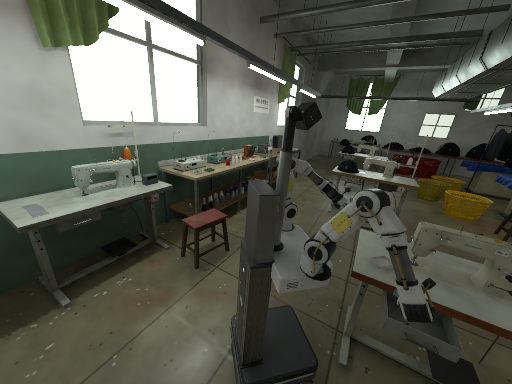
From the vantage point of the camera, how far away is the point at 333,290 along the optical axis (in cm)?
193.2

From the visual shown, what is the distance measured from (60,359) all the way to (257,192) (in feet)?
5.443

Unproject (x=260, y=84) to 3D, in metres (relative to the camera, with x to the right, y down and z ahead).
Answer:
(0.092, -2.207, 4.143)

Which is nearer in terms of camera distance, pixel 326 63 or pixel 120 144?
pixel 120 144

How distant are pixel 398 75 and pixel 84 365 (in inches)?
437.71

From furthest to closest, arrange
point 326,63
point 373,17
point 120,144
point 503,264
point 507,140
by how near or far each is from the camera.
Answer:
point 326,63 → point 507,140 → point 373,17 → point 120,144 → point 503,264

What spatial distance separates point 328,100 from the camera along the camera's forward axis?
30.474ft

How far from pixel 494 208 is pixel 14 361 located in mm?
7604

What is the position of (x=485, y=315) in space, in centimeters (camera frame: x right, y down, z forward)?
(100.3, 54.0, 88.2)

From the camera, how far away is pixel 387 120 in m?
8.579

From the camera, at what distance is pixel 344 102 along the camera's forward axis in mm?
9199

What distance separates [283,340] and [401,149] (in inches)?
350.98

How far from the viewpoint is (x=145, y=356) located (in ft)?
4.253

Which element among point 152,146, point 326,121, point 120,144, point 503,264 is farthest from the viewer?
point 326,121

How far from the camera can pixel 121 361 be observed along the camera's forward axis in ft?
4.136

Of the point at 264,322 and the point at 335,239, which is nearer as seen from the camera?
the point at 335,239

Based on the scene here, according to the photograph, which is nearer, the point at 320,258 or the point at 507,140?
the point at 320,258

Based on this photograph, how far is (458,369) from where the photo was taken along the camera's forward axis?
1.231 meters

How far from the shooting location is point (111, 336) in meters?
1.393

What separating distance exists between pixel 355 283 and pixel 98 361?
84.17 inches

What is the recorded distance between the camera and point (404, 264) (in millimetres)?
569

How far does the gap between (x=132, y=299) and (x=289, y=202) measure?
1.583 metres

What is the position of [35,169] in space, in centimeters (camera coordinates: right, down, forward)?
(-178.0, -18.2, 162.9)
